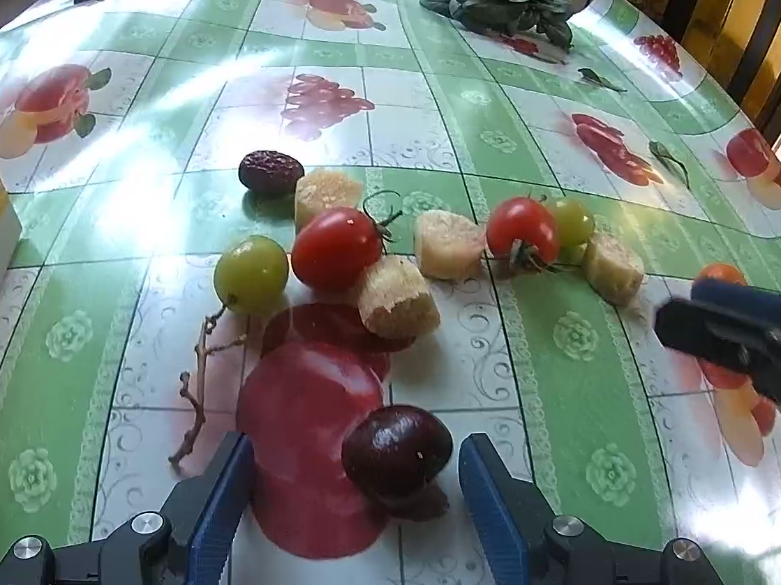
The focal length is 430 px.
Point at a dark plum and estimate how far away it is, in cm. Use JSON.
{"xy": [396, 453], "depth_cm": 10.8}
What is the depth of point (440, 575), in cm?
10.9
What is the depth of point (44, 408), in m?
0.124
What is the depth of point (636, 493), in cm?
12.4
